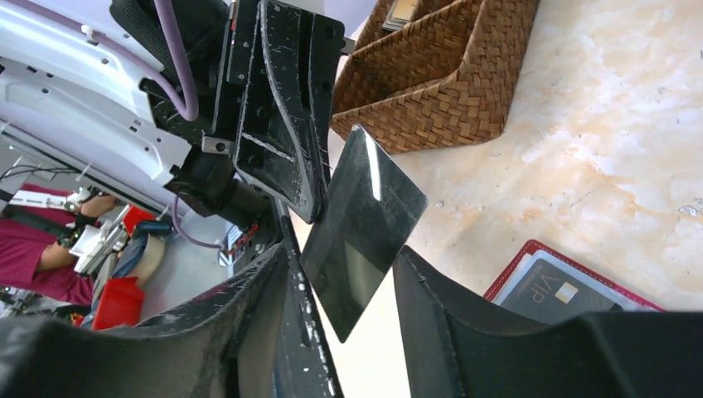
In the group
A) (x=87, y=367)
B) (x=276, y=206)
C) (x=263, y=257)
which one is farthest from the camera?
(x=276, y=206)

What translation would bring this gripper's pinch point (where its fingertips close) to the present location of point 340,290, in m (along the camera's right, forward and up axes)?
(-0.001, 0.010, -0.019)

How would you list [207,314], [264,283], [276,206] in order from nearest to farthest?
[207,314], [264,283], [276,206]

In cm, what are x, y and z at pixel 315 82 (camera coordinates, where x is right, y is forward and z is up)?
(-2.1, 20.4, 6.8)

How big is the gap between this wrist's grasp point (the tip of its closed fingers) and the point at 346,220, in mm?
13

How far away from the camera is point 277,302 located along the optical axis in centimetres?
12.1

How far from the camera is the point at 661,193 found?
21.4 centimetres

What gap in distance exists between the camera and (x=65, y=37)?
0.989 ft

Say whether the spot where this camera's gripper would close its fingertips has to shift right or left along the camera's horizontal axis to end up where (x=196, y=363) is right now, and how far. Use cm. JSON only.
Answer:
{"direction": "left", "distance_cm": 2.1}

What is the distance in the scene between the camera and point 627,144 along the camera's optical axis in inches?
9.49

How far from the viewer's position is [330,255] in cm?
16.5

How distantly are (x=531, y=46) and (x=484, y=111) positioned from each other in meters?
0.11

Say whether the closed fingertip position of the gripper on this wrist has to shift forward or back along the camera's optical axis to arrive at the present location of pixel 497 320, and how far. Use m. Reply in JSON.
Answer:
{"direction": "back", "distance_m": 0.078}

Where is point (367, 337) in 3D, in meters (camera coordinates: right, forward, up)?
(0.014, 0.311, -0.118)

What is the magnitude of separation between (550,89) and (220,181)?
0.40 m

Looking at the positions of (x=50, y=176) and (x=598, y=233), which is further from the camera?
(x=50, y=176)

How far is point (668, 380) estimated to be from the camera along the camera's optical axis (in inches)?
1.20

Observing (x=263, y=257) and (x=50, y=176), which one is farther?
(x=50, y=176)

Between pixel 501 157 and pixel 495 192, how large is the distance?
35 mm

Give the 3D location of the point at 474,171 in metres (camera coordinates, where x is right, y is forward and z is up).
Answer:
(0.110, 0.322, 0.027)

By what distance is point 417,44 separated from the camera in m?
0.39

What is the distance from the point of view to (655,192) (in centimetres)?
21.6

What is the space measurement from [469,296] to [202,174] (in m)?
0.45

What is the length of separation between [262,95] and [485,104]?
190 mm

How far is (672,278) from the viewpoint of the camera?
0.19 meters

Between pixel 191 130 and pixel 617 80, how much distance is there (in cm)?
35.5

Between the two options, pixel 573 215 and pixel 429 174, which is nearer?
pixel 573 215
